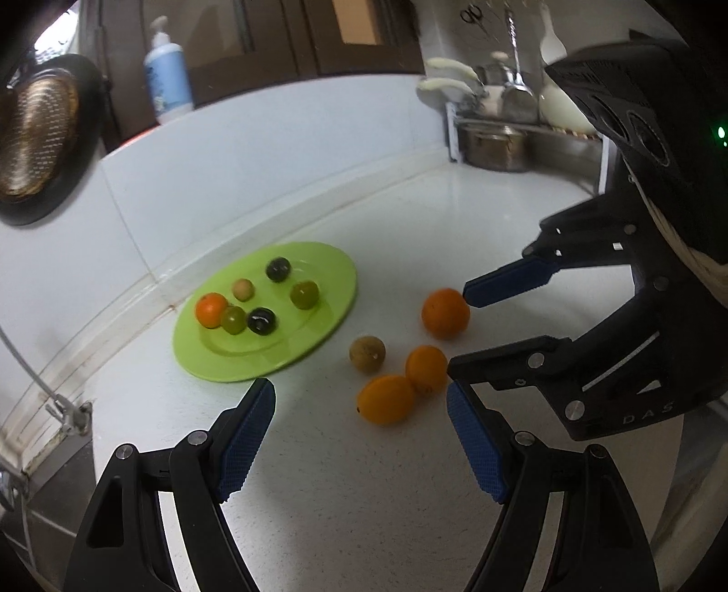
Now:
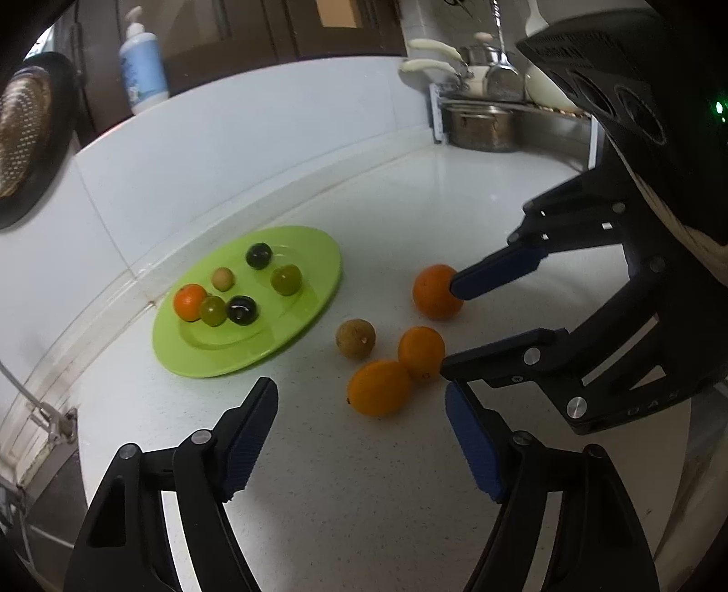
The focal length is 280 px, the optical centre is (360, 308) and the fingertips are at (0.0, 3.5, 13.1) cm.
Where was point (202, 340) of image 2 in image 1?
[221, 346]
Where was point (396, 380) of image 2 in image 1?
[402, 392]
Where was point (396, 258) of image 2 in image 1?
[408, 278]
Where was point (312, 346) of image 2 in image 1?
[327, 358]
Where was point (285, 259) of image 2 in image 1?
[303, 275]
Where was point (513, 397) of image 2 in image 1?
[516, 403]
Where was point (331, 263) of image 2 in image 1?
[347, 281]
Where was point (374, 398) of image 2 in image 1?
[380, 408]
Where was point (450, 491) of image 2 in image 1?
[446, 495]
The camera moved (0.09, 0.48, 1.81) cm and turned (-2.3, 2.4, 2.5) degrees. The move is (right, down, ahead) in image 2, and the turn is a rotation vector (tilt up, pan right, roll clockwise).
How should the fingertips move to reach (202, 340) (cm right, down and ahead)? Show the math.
Same point in image 1: (221, 346)
Lens distortion: too large to triangulate
Estimated depth ≈ 23.5 cm
Right of the camera ≈ -15.0 cm
Down from the camera ≈ 3.1 cm
Offset = (right, down, depth) - fingertips = (-15.0, 3.1, 23.5) - (0.0, 3.5, 13.1) = (-15.0, -0.4, 10.4) cm
Between the fingers? no
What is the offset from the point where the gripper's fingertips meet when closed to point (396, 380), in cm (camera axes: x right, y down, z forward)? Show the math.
Same point in image 1: (402, 392)
Lens distortion: small
With the camera's turn undone = (402, 392) rotated by (2.3, -2.4, -2.5) degrees = (393, 378)
Parallax in x = 393 - 396 = -3 px, too small to triangulate
Estimated depth ≈ 15.5 cm
Right of the camera ≈ 2.1 cm
Down from the camera ≈ 4.1 cm
Offset = (right, down, depth) - fingertips = (2.1, 4.1, 15.5) - (0.0, 3.5, 13.1) = (2.1, 0.6, 2.4) cm
Between the fingers? no
